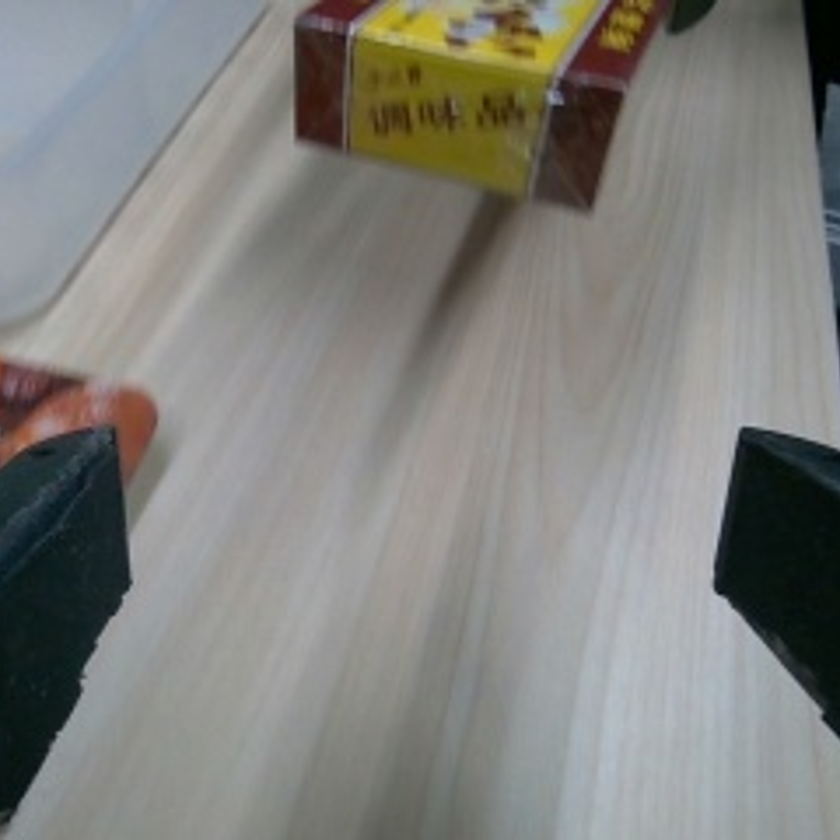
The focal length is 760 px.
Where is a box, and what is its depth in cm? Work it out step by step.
Position in the image: (467, 89)
Edge pixels: (299, 103), (621, 103)
Apparent size = 621 − 299 = 322 px
True size ≈ 5.6 cm
Distance = focal length × true size / apparent size = 760 × 5.6 / 322 = 13.2 cm
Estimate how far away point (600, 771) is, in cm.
14.3
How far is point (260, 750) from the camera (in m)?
0.141
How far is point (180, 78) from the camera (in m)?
0.243
